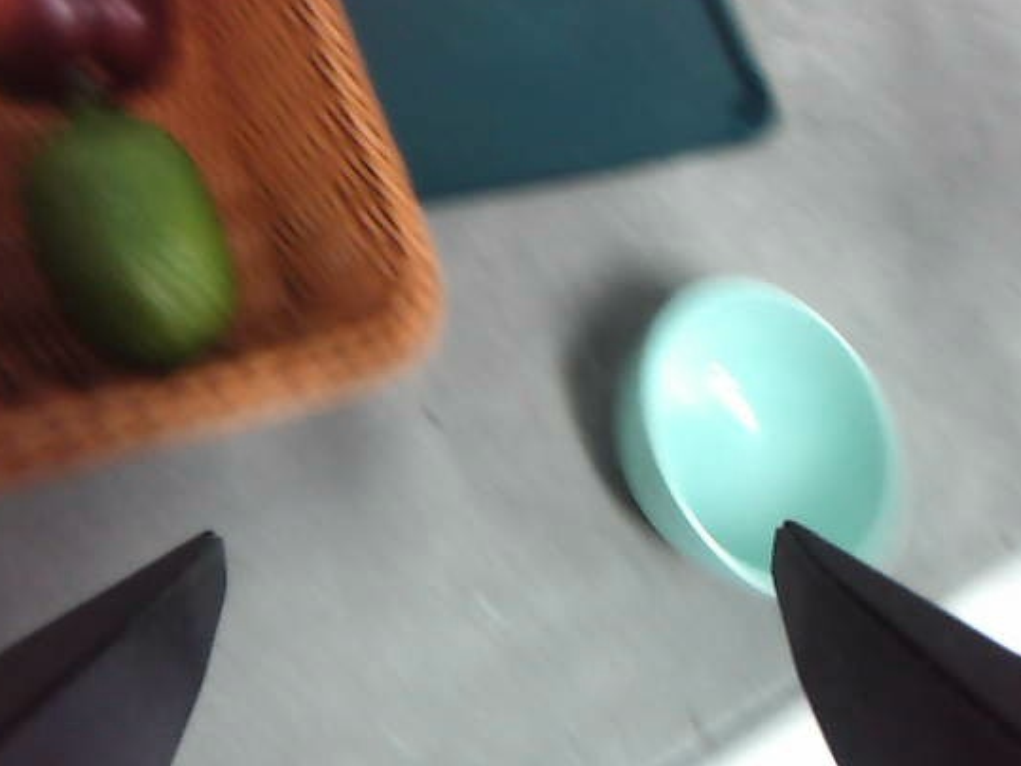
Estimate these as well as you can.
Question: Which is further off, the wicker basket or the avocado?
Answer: the wicker basket

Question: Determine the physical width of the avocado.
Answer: around 2.0 inches

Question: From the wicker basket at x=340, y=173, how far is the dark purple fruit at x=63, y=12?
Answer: around 3.7 inches

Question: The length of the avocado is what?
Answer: around 3.1 inches

